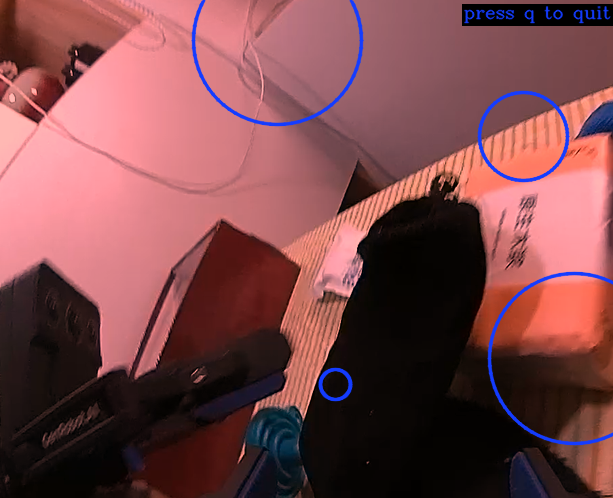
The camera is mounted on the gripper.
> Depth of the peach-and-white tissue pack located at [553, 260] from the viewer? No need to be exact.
13cm
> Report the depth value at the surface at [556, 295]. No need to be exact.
12cm
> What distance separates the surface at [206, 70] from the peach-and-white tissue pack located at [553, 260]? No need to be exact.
68cm
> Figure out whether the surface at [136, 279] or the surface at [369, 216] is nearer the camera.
the surface at [369, 216]
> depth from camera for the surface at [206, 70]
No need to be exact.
67cm
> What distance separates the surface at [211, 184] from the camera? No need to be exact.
62cm
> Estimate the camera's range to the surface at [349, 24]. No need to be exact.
59cm
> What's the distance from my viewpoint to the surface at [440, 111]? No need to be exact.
66cm
